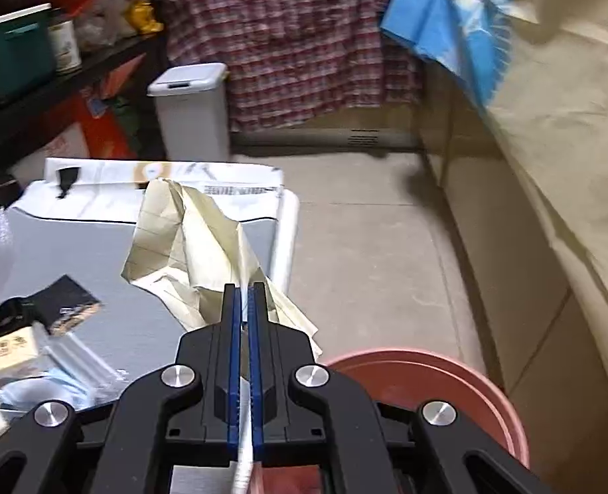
Depth-wise, the spot at pixel (x=25, y=392) or the spot at pixel (x=198, y=78): which comes first? the spot at pixel (x=25, y=392)
What's the camera's distance to the spot at pixel (x=412, y=248) (cm)? approx. 97.3 cm
depth of the spot at pixel (x=191, y=362)
Measure in cm. approx. 8.9 cm
